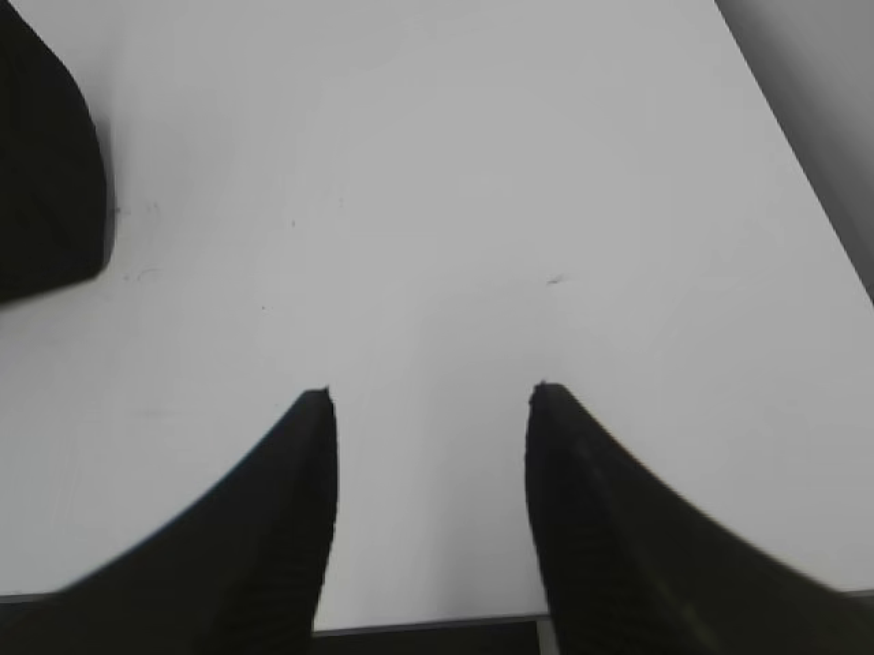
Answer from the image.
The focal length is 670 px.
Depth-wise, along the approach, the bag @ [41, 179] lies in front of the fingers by 26 cm.
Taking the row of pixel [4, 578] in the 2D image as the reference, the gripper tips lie above it.
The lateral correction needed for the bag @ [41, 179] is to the left.
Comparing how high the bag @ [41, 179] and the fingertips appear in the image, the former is higher.
